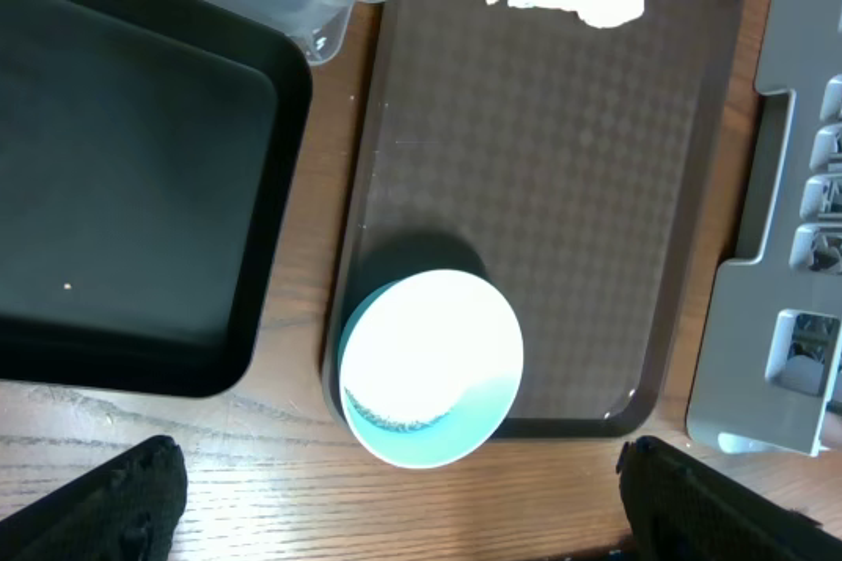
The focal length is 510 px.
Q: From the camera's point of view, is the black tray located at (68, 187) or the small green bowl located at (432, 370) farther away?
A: small green bowl
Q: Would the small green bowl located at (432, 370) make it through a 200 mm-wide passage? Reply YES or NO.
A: YES
